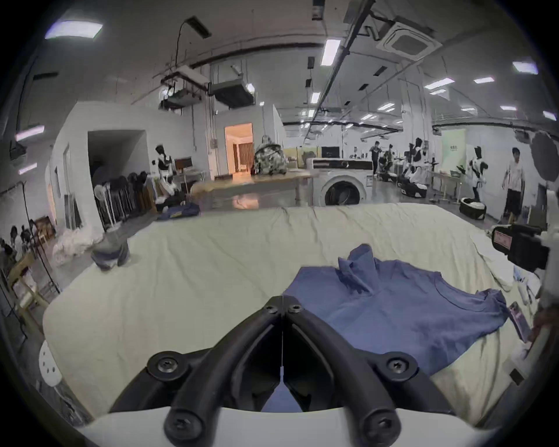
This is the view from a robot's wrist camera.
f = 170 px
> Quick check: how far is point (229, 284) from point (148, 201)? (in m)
My estimate is 4.846 meters.
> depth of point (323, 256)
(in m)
It's roughly 0.484 meters from the lens.
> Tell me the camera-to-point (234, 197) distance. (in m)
It's 1.052 meters away.
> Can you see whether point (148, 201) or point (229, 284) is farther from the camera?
point (148, 201)
